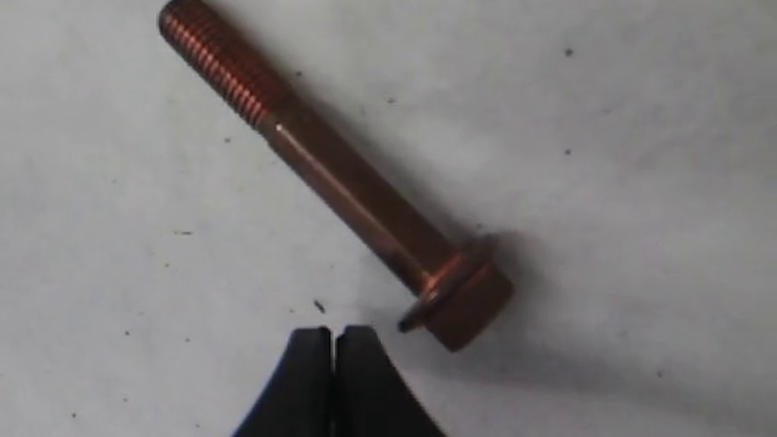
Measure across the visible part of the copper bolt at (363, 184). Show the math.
True span ≈ 6.7 cm
Edge pixels: (225, 15), (482, 330)
Span in the image = √((482 − 225)² + (330 − 15)²) = 407 px
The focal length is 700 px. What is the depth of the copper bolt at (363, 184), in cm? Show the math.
Depth = focal length × true span / span in the image = 700 × 6.7 / 407 = 11.5 cm
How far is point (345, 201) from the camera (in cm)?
11.0
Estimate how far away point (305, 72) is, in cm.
11.8
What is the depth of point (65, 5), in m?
0.137
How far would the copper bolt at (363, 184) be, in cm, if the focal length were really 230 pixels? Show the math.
Depth = focal length × true span / span in the image = 230 × 6.7 / 407 = 3.8 cm
